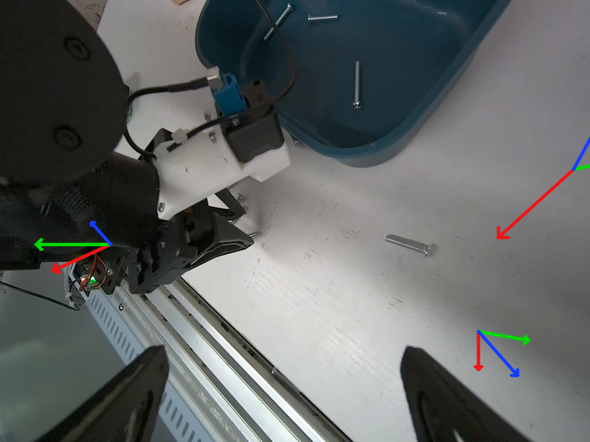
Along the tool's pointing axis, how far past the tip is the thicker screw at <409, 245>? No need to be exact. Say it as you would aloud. Eleven centimetres.
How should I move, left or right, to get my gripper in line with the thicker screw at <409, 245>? Right.
